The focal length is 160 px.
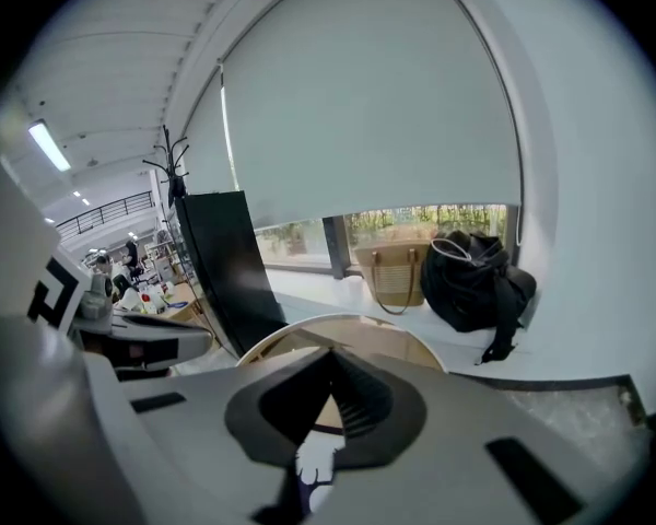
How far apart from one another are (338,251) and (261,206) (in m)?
0.643

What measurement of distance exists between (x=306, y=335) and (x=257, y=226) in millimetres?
956

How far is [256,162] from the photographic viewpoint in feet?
3.174

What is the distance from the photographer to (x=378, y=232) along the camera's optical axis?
1.018m

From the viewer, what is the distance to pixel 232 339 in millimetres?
826

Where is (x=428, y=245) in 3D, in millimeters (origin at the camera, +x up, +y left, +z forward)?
(60, -354, 526)

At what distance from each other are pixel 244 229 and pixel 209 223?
0.652 feet

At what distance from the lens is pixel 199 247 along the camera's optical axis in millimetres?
672

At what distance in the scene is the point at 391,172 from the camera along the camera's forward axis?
586mm

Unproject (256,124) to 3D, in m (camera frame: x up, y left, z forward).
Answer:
(0.901, 0.473, 0.843)

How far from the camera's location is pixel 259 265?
962 mm

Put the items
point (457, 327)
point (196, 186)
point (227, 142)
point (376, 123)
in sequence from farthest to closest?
point (196, 186)
point (227, 142)
point (376, 123)
point (457, 327)

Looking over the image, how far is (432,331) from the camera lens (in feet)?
1.744

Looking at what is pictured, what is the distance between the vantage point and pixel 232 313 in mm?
810

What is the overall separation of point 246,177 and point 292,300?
94.8 cm

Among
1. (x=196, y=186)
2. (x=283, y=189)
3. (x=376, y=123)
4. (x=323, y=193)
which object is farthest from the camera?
(x=196, y=186)

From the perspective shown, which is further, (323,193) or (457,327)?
(323,193)

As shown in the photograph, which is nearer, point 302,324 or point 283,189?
point 302,324

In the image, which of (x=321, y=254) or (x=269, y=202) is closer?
(x=269, y=202)

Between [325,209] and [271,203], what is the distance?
1.401 ft

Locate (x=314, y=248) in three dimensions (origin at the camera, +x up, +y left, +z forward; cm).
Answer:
(12.4, 12.5, 149.3)

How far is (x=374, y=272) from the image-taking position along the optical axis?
658 millimetres

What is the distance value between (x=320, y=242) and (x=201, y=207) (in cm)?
92.5
